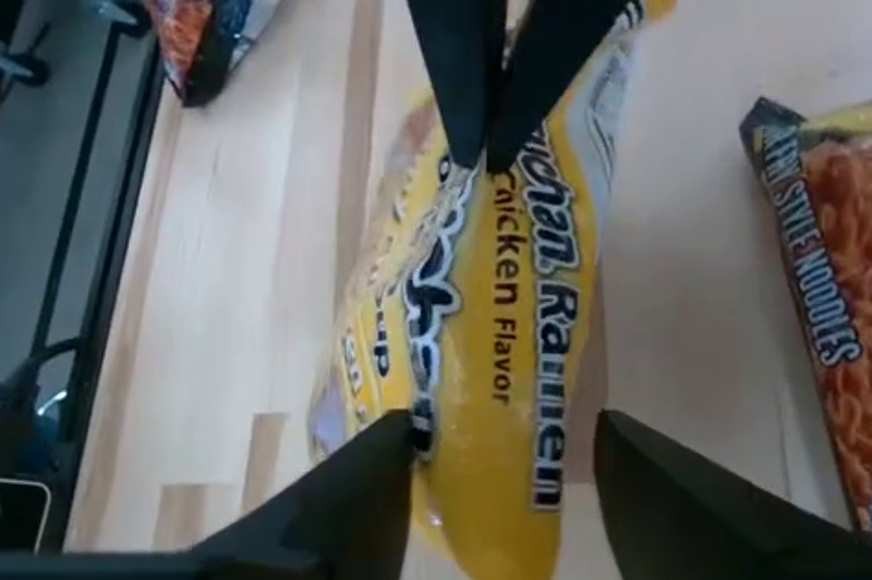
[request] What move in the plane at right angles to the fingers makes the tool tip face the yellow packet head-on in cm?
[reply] Left 0.8 cm / up 2.2 cm.
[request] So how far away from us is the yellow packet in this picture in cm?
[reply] 10.3 cm.
